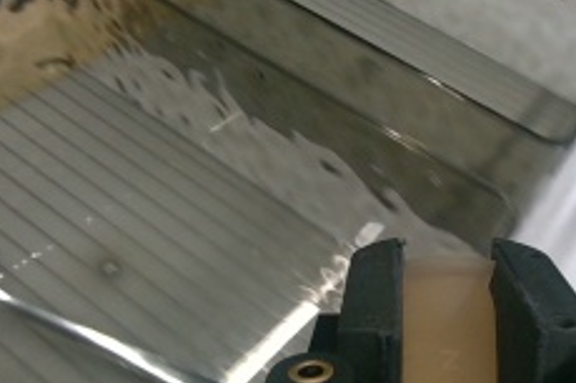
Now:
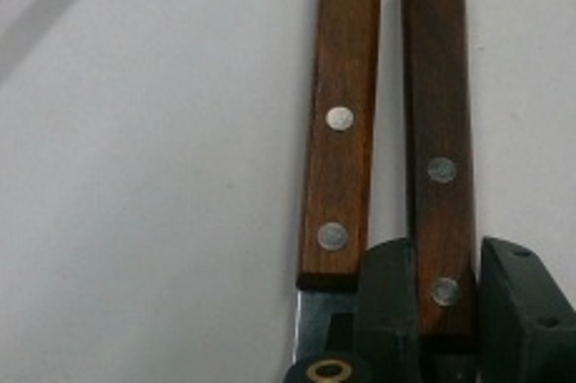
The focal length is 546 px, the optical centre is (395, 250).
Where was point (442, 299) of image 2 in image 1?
moved
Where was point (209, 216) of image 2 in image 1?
out of view
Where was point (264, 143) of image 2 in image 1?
out of view
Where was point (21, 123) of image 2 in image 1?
out of view
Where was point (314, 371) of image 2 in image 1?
on the gripper
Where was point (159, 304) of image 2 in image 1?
out of view
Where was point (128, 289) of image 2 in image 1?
out of view
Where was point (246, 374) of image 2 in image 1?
out of view
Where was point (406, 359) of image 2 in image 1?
on the gripper
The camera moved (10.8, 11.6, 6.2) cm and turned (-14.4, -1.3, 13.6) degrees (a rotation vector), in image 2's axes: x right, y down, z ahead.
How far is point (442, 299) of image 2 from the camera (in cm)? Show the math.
In image 1: it moved, so can't triangulate
Estimated depth ≈ 9.2 cm
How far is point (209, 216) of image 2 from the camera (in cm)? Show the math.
In image 1: out of view, so can't triangulate
Estimated depth ≈ 11.9 cm
